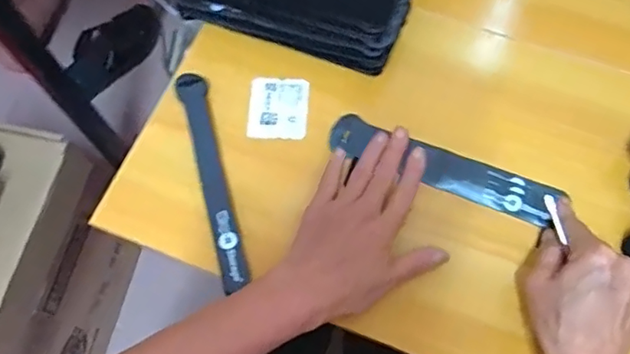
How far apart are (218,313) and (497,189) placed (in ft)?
0.806

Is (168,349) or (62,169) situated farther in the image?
(62,169)

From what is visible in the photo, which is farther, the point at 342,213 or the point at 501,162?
the point at 501,162

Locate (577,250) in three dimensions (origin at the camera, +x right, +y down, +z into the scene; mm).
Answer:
(181, 50, 383)

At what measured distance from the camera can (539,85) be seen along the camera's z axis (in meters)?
0.524

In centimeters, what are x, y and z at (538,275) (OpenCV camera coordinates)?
(15.7, 6.9, 39.2)

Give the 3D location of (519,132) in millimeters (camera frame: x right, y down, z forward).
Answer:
(191, -42, 520)

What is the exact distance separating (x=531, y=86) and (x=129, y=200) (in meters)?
0.381

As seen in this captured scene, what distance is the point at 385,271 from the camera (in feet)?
1.308

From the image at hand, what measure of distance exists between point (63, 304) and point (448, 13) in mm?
597

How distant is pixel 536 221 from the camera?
1.434ft

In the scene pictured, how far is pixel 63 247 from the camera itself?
2.227 feet

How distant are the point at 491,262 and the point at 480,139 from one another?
13.4 cm

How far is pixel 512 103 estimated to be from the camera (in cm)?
52.7

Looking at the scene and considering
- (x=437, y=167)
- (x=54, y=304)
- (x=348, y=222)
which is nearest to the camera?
(x=348, y=222)

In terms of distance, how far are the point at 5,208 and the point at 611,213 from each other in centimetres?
60.7

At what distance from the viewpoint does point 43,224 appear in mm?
617

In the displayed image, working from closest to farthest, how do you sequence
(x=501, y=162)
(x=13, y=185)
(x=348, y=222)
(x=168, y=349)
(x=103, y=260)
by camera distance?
(x=168, y=349) < (x=348, y=222) < (x=501, y=162) < (x=13, y=185) < (x=103, y=260)

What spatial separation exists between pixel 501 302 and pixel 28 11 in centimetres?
108.2

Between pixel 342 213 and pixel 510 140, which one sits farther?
pixel 510 140

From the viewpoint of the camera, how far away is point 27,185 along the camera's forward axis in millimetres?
622

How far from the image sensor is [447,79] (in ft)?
1.753

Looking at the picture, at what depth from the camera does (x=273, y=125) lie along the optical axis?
0.485 meters
